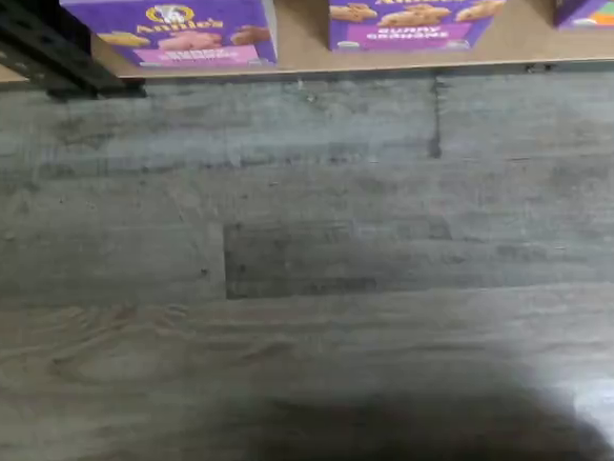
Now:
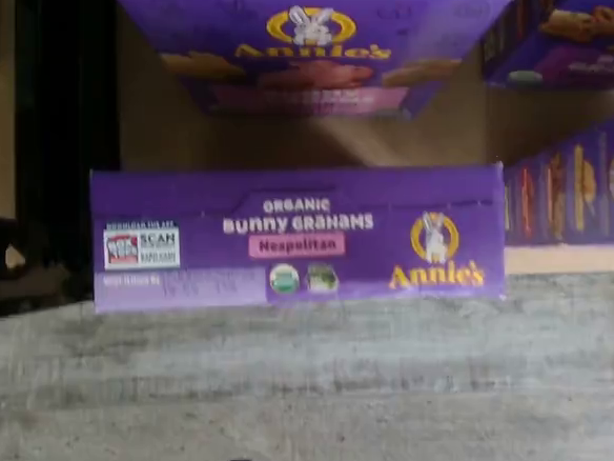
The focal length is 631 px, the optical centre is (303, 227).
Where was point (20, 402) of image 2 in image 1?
[28, 175]
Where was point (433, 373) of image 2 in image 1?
[307, 153]
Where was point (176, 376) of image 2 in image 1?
[133, 157]
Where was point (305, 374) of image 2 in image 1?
[221, 155]
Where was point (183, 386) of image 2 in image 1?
[139, 164]
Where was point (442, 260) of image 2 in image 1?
out of view
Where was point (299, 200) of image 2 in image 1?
out of view
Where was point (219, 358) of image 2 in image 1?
[163, 145]
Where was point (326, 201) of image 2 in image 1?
out of view
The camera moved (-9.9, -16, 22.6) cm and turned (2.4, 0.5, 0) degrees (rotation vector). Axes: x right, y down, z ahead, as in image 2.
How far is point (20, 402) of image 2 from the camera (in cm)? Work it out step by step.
Same point in image 1: (28, 175)
Lens distortion: small
With the camera's turn undone = (28, 175) rotated by (-2.4, -0.5, 0) degrees = (22, 201)
Parallax in y = 201 - 402 = -201 px
Pixels from centre = 201 - 227 = -26 px
Depth = (focal length × move down - pixels from centre × move ahead) / parallax = (631 × (-16) - (-26) × 22.6) / (-201) = (-10096 - (-587.6)) / (-201) = -9508.4 / (-201) = 47.3 cm
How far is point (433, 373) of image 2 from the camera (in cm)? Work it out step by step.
Same point in image 1: (307, 153)
Lens distortion: small
With the camera's turn undone = (307, 153) rotated by (-2.4, -0.5, 0) degrees = (301, 180)
Parallax in y = 180 - 373 = -193 px
Pixels from centre = 180 - 227 = -47 px
Depth = (focal length × move down - pixels from centre × move ahead) / parallax = (631 × (-16) - (-47) × 22.6) / (-193) = (-10096 - (-1062.2)) / (-193) = -9033.8 / (-193) = 46.8 cm
